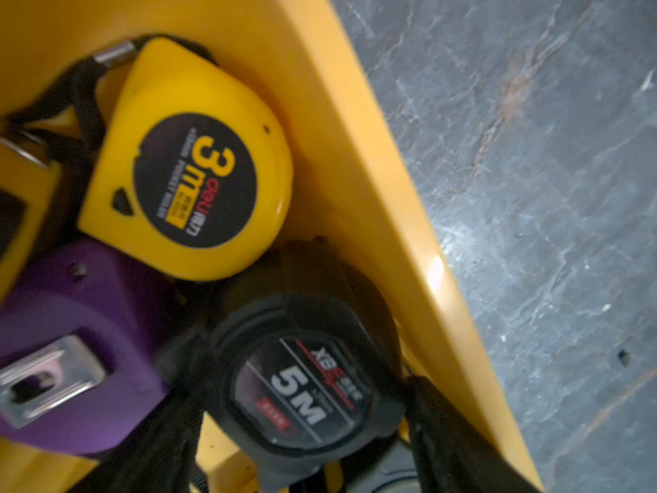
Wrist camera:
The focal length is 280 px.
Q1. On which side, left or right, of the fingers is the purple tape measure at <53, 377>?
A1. For the purple tape measure at <53, 377>, it's left.

